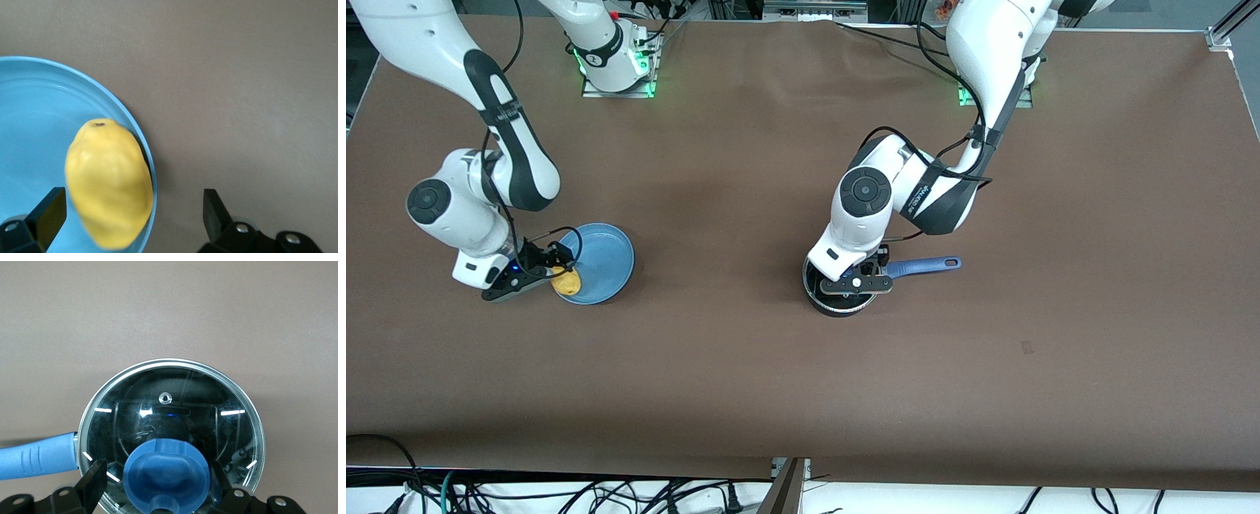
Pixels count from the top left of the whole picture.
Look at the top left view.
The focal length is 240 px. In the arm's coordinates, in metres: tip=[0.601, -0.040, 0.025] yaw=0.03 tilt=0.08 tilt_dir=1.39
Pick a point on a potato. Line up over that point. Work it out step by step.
Potato: pixel (110, 181)
Going straight down, the gripper lands at: (137, 194)
Offset right in the image ≈ -0.015 m
Offset up in the image ≈ 0.017 m
Image right, in the arm's axes = (cos(yaw), sin(yaw)) = (cos(0.03), sin(0.03)) = (1.000, 0.030)
Image up, in the arm's axes = (-sin(yaw), cos(yaw)) = (-0.030, 1.000)
Move = offset right · image right + offset up · image up = -0.015 · (1.000, 0.030) + 0.017 · (-0.030, 1.000) = (-0.016, 0.017) m
Target = tip + move = (0.601, -0.040) + (-0.016, 0.017) = (0.585, -0.023) m
Distance to move = √((-0.016)² + 0.017²) = 0.023 m
Lined up before the move (within 0.02 m)? 0.023 ≥ 0.02, so no
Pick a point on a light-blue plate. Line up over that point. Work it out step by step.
Light-blue plate: pixel (11, 138)
Going straight down, the gripper lands at: (137, 194)
Offset right in the image ≈ -0.102 m
Offset up in the image ≈ 0.036 m
Image right, in the arm's axes = (cos(yaw), sin(yaw)) = (cos(0.03), sin(0.03)) = (1.000, 0.030)
Image up, in the arm's axes = (-sin(yaw), cos(yaw)) = (-0.030, 1.000)
Move = offset right · image right + offset up · image up = -0.102 · (1.000, 0.030) + 0.036 · (-0.030, 1.000) = (-0.103, 0.033) m
Target = tip + move = (0.601, -0.040) + (-0.103, 0.033) = (0.498, -0.007) m
Distance to move = √((-0.103)² + 0.033²) = 0.108 m
Lined up before the move (within 0.02 m)? 0.108 ≥ 0.02, so no
